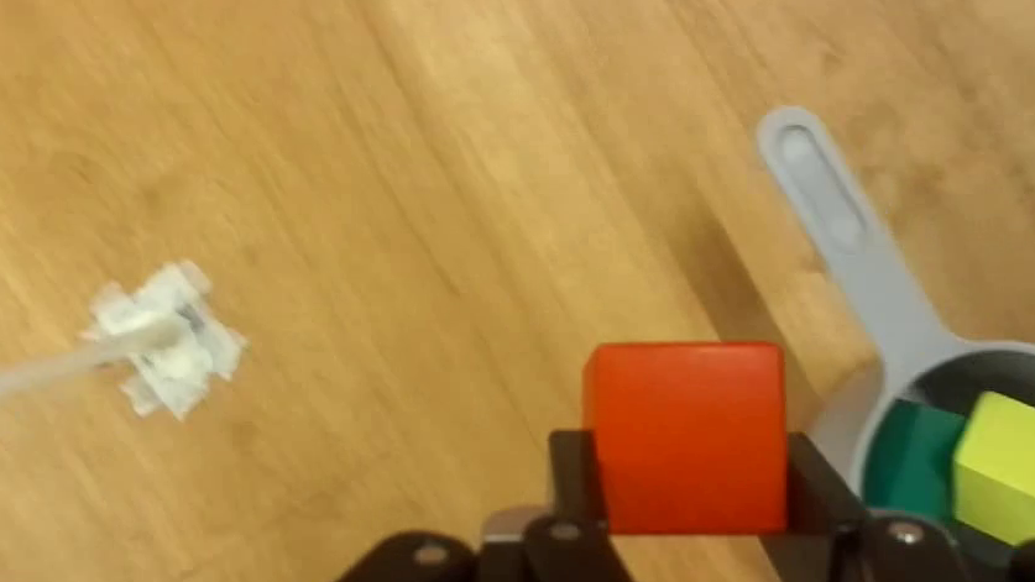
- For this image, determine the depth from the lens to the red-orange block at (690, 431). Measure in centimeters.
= 15.1
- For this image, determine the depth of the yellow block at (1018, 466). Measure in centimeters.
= 26.6
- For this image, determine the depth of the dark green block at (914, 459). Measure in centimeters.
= 28.4
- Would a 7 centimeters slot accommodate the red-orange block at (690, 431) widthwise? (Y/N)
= Y
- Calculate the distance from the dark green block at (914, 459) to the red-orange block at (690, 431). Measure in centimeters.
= 16.4
